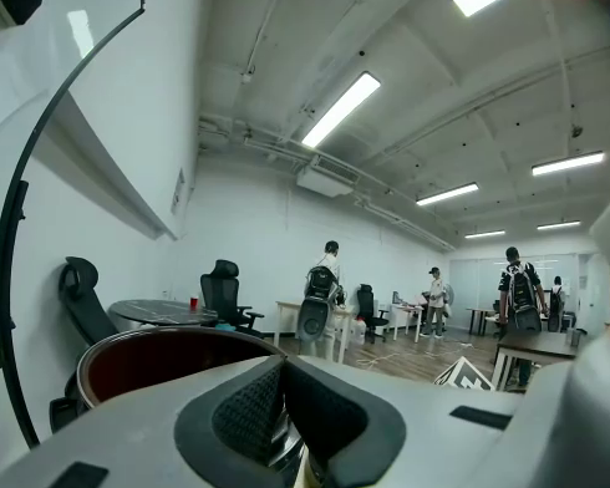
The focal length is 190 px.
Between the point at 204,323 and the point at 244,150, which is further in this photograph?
the point at 244,150

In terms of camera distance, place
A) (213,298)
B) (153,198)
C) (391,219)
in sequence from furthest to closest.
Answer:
(391,219), (213,298), (153,198)

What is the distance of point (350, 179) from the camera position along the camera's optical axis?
3239 mm

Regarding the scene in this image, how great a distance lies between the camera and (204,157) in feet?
9.25

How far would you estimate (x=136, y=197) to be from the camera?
3.134ft

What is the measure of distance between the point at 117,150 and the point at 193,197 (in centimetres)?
229.7

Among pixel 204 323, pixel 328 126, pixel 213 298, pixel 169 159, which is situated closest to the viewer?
pixel 204 323

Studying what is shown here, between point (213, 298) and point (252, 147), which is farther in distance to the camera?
point (252, 147)

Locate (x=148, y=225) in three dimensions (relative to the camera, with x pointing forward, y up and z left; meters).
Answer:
(1.490, 0.218, 1.520)

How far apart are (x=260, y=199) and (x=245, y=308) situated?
1873mm

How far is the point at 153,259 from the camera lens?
171.0 cm

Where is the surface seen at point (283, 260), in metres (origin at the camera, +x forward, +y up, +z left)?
(3.236, -0.290, 0.374)

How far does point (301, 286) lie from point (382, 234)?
2.57 metres

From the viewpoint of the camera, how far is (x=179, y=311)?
1135 millimetres

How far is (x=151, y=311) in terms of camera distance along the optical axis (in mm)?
952

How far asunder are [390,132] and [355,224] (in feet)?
6.57

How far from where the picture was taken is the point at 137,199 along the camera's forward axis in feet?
3.29

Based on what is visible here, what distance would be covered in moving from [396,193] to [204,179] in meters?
4.14

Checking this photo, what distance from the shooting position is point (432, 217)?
17.796 ft

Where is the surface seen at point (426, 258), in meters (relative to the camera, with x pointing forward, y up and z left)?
(5.565, -0.379, -3.855)

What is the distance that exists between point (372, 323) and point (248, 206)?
10.869ft

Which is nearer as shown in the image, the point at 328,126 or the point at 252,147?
the point at 328,126

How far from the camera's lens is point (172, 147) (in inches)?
53.86
